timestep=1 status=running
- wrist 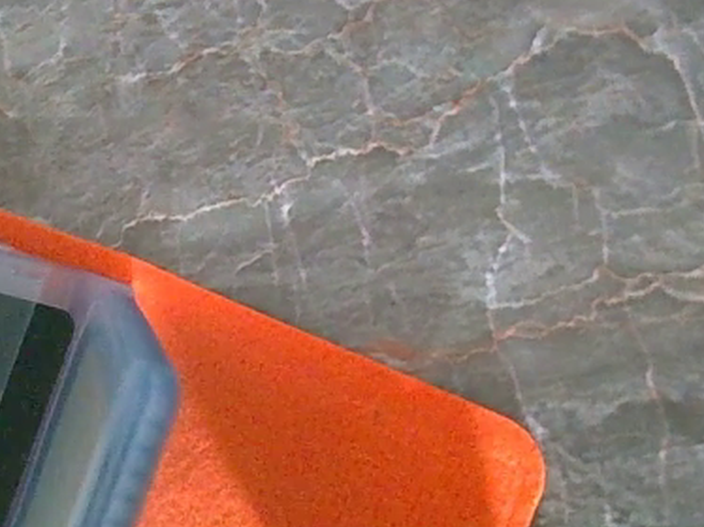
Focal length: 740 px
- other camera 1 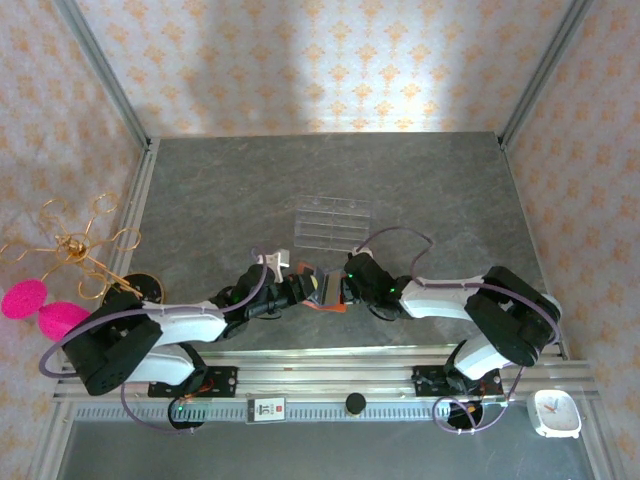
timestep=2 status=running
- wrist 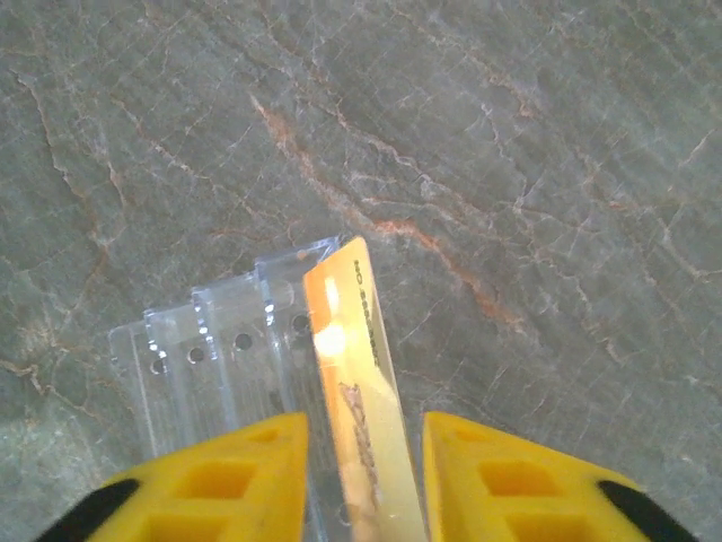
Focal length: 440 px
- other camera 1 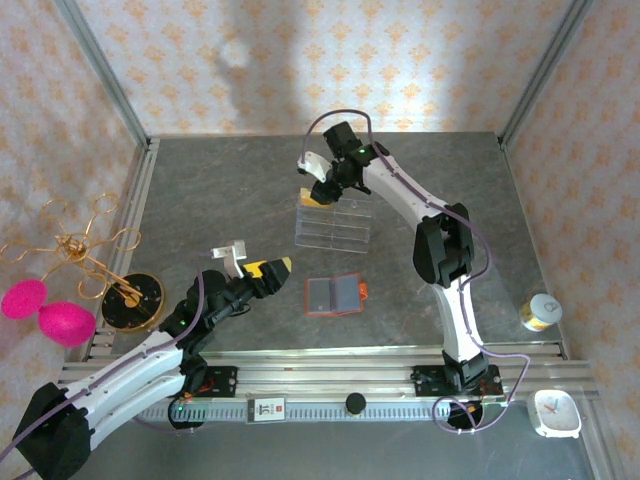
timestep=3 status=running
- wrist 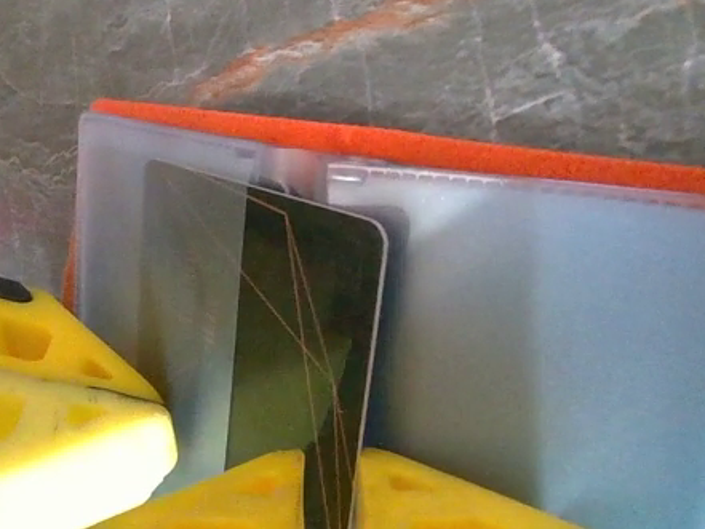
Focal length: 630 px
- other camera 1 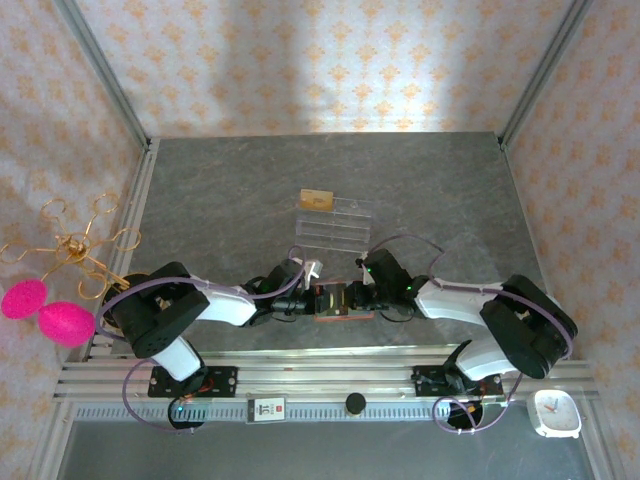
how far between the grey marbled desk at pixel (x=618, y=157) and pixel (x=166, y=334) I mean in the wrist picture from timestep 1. Somewhere around 2.8 inches.
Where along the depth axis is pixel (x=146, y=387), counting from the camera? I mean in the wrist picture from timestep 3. Roughly 4.3 inches.
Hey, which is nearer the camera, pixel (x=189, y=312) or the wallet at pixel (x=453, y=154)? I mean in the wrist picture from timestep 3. The wallet at pixel (x=453, y=154) is closer.
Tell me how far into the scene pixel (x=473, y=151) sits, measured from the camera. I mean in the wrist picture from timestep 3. I'd say 3.3 inches.
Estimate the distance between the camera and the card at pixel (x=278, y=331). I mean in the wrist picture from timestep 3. Somewhere near 3.7 inches.
